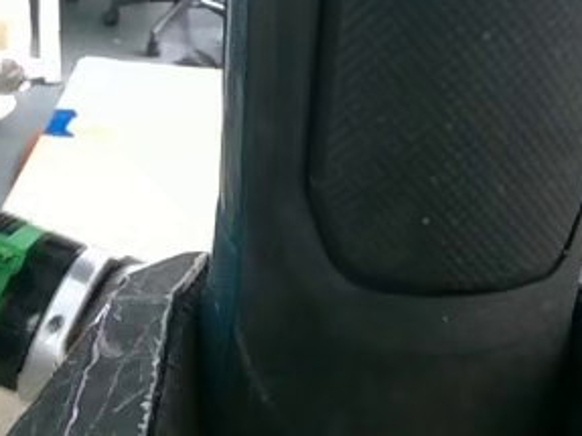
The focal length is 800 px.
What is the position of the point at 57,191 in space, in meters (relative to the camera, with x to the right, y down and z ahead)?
(-0.140, -0.017, 0.484)

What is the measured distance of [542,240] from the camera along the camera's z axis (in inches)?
2.50

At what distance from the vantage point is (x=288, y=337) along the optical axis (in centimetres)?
6.7

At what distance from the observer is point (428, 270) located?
6.3 cm

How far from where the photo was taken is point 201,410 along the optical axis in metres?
0.078

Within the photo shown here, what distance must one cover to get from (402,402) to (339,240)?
1.6 cm

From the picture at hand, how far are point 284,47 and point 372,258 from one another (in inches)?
0.69

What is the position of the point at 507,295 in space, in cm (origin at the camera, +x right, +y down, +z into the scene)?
(1.8, 0.6, 6.5)

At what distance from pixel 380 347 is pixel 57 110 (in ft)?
1.821

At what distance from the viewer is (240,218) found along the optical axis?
6.5 cm

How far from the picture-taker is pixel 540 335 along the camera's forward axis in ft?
0.227

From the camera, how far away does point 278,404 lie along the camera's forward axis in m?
0.070

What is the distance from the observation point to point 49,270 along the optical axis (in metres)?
0.259

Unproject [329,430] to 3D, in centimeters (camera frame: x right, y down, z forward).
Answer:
(0.3, 1.8, 7.0)

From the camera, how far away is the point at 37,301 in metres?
0.254
